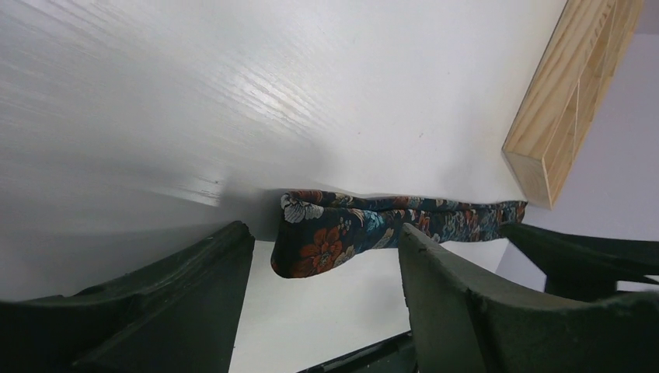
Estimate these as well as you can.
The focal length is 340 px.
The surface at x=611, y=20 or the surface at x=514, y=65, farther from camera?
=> The surface at x=611, y=20
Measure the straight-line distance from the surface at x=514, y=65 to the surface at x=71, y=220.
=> Roughly 40.6 centimetres
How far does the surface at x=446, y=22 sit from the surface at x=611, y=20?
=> Roughly 40.2 centimetres
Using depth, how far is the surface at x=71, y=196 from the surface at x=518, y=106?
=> Roughly 47.5 centimetres
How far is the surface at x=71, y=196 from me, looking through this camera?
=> Roughly 9.8 centimetres
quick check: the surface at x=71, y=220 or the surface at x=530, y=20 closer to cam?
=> The surface at x=71, y=220
